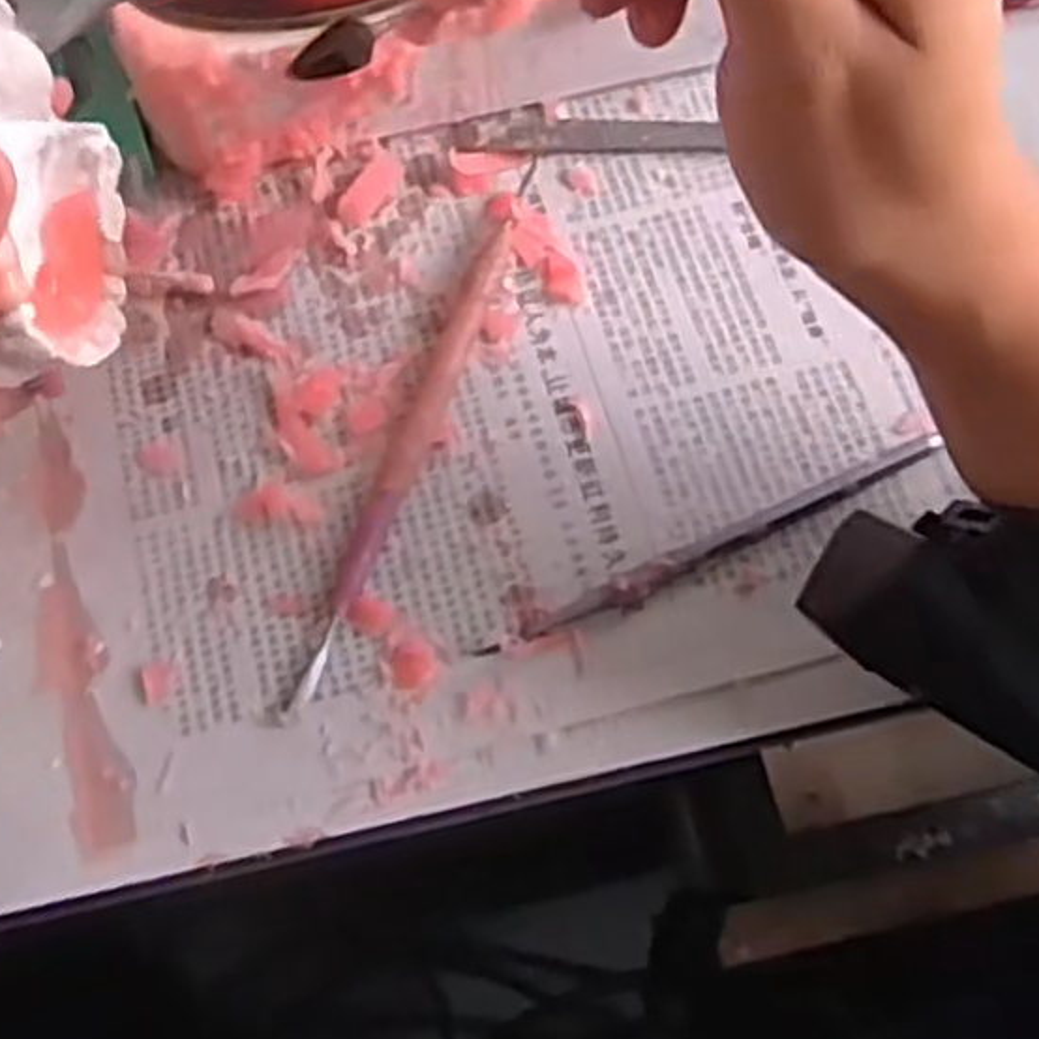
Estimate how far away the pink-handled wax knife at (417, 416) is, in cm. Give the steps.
Edge pixels: (506, 195), (307, 704)
Actual size across the line of sight ≈ 14.9 cm
Size in the image = √((506 - 307)² + (704 - 195)²) = 547 px
Focal length ≈ 1260 px
Depth = focal length × actual size / size in the image = 1260 × 14.9 / 547 = 34.3 cm
